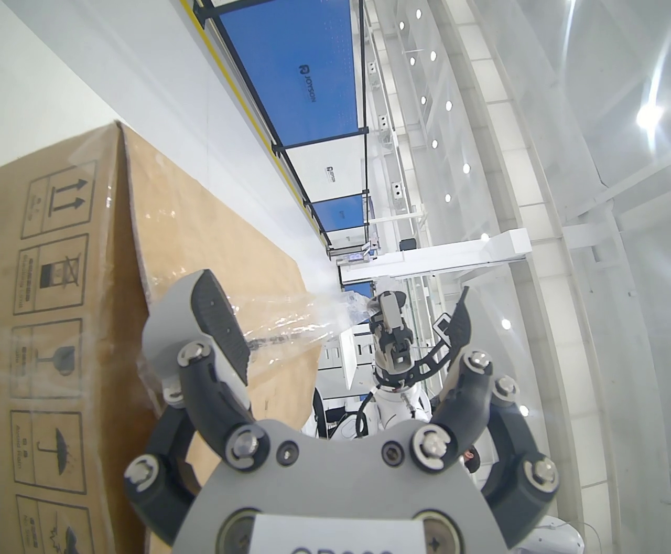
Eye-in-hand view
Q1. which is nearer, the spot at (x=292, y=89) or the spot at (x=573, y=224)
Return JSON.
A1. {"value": "spot at (x=292, y=89)"}

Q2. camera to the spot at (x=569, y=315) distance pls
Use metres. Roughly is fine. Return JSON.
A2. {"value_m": 6.6}

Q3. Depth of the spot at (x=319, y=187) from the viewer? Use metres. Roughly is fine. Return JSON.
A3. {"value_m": 3.9}

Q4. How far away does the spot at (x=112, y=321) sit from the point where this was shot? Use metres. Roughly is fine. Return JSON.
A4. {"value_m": 0.1}

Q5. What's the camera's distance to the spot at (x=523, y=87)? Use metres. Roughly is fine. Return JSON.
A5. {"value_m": 7.3}

